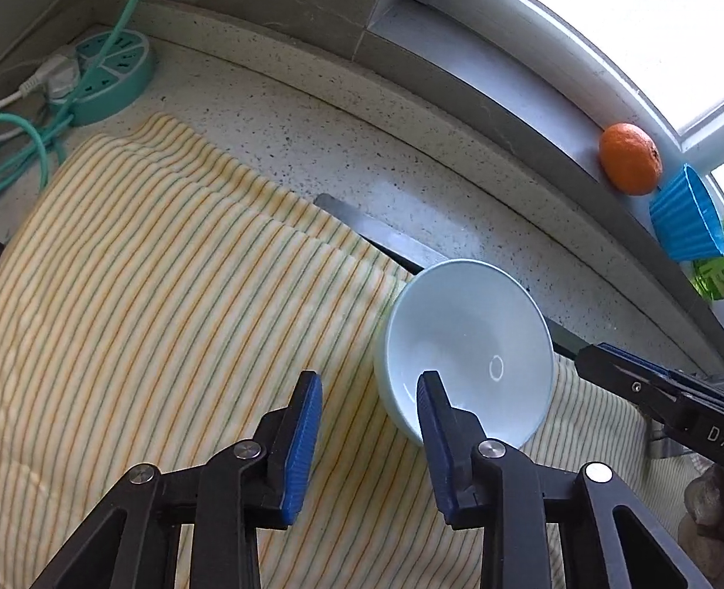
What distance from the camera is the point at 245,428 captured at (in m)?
0.180

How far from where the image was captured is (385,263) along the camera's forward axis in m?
0.273

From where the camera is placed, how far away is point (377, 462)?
19.6cm

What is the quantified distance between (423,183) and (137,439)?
29.7 centimetres

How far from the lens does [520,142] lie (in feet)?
0.918

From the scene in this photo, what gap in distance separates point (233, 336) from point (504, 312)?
6.23 inches

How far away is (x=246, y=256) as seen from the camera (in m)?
0.211

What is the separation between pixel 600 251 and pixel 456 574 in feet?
1.115

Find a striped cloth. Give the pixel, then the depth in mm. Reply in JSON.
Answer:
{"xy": [143, 309], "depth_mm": 182}

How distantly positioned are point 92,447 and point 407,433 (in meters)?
0.175

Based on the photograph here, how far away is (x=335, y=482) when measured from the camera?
187 mm

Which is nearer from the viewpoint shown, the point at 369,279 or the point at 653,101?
the point at 369,279

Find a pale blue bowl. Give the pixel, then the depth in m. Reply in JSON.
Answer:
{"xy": [466, 350], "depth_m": 0.207}

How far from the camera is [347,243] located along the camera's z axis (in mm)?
266

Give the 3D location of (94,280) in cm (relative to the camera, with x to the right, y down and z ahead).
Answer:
(-16.2, -0.8, 17.4)

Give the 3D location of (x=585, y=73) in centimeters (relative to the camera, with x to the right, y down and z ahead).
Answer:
(23.4, -23.2, 27.3)

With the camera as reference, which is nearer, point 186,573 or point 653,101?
point 186,573

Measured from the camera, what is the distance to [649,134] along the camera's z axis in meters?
0.289

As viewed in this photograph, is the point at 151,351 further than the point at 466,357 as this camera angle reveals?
No

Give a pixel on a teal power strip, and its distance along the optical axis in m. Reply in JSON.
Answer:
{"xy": [111, 74], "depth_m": 0.215}
